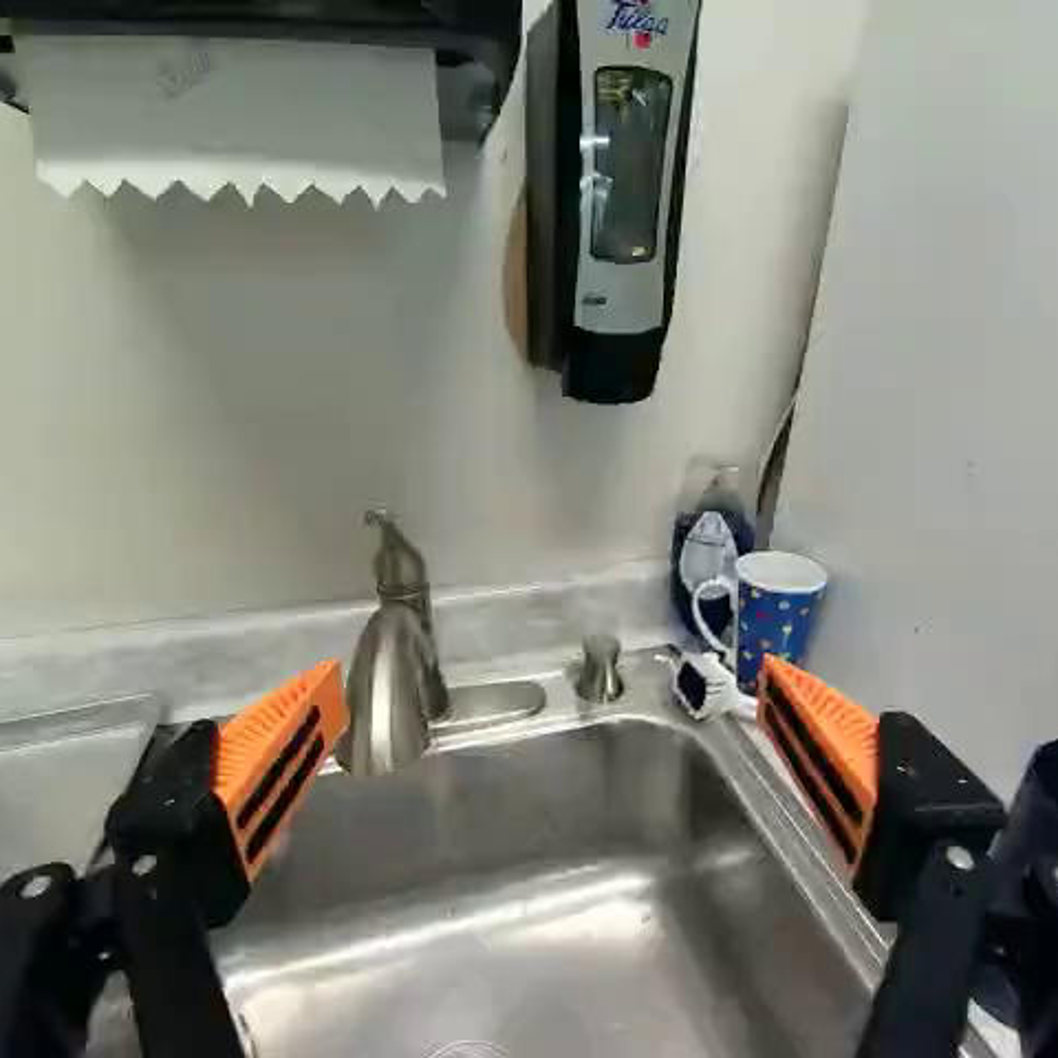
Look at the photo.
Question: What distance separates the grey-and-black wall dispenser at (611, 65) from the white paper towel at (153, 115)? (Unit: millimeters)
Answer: 290 mm

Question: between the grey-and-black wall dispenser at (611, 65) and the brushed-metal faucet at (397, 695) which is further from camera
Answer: the grey-and-black wall dispenser

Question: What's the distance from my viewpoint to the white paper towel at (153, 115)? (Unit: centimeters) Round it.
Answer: 25 cm

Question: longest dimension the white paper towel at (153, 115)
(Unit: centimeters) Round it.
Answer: 19 cm

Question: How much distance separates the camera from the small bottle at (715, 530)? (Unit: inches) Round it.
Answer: 22 in

